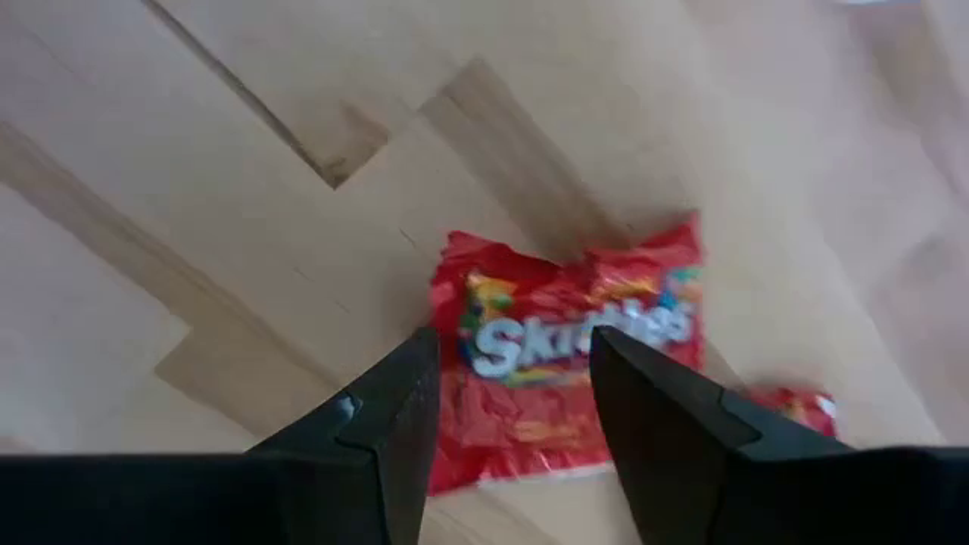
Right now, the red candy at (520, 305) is 1 centimeter from the gripper tips.
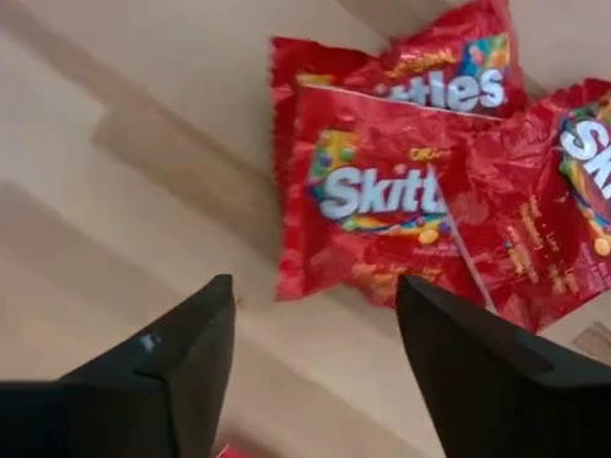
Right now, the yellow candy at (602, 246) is 9 centimeters from the gripper tips.
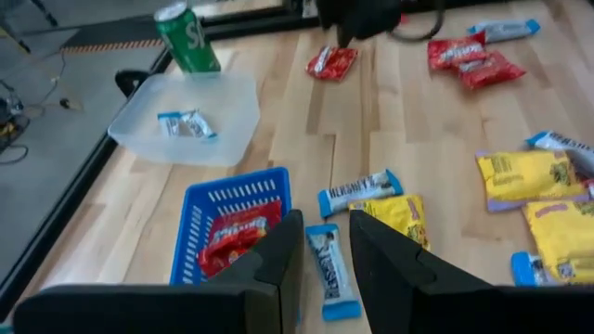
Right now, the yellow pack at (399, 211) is 20 centimeters from the gripper tips.
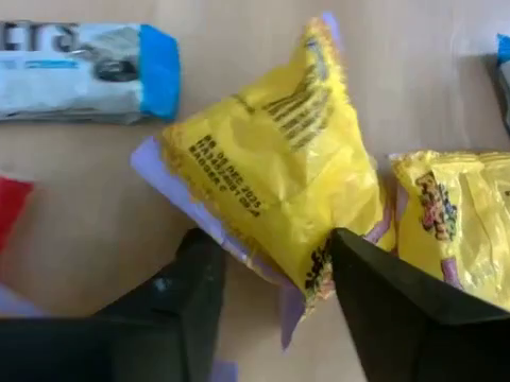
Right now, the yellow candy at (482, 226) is 6 centimeters from the gripper tips.
